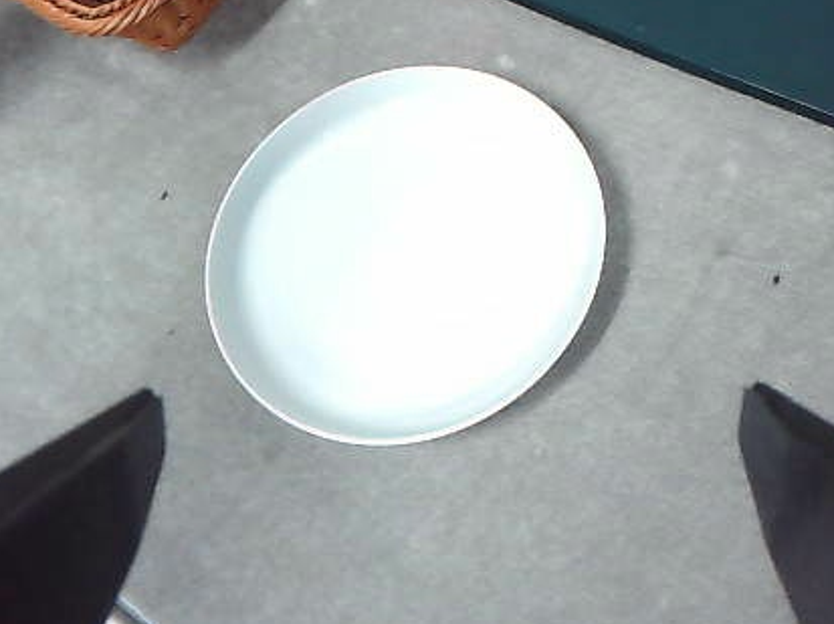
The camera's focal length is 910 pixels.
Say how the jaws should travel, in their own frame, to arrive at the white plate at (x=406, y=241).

left 0.8 inches / down 3.9 inches / forward 11.1 inches

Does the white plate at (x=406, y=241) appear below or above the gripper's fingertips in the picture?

above

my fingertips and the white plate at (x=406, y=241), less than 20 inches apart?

yep

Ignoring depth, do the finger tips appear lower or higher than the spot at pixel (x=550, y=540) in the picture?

higher

